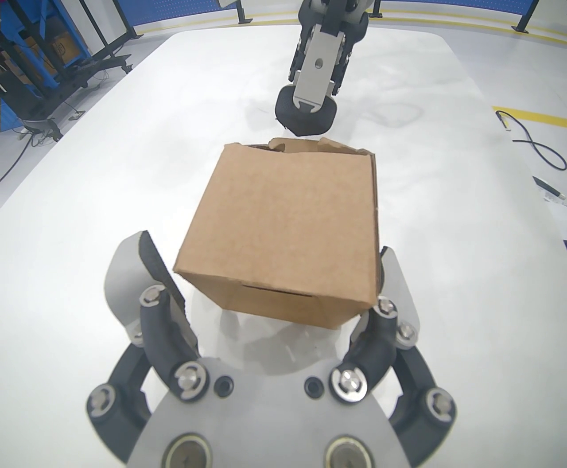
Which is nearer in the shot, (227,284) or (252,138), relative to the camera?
(227,284)

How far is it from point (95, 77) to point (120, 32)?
1029 mm

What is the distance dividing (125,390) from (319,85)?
211 mm

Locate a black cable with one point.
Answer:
(537, 146)

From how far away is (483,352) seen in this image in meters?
0.13

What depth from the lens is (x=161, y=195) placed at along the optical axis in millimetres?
216

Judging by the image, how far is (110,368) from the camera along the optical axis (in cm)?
13.9

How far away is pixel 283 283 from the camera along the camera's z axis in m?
0.08

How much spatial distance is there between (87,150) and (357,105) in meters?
0.36

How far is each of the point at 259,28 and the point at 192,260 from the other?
1.941 ft

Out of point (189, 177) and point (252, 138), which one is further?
point (252, 138)

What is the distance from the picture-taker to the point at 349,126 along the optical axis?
24.9 cm

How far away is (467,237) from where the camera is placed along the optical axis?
6.58 inches

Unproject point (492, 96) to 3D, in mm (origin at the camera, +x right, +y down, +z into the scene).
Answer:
(1416, -903, 1206)

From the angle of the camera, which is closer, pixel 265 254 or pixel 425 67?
pixel 265 254

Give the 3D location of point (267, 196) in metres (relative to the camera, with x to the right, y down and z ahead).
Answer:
(-0.002, -0.019, 0.099)

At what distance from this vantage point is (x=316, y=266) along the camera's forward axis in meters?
0.08

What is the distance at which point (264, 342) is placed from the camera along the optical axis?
141 mm
